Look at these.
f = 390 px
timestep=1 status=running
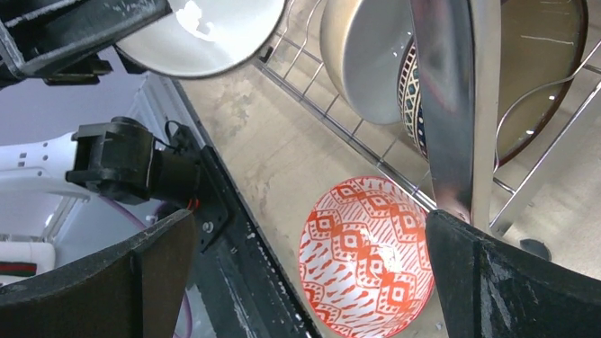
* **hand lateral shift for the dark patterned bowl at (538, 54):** 0.13 m right
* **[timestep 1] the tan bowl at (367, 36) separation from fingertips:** 0.13 m
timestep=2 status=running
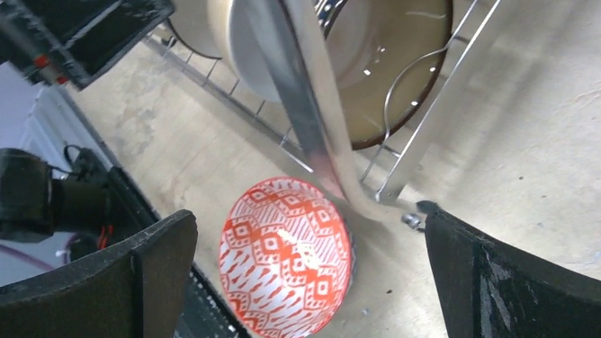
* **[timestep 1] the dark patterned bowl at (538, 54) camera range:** 0.22 m
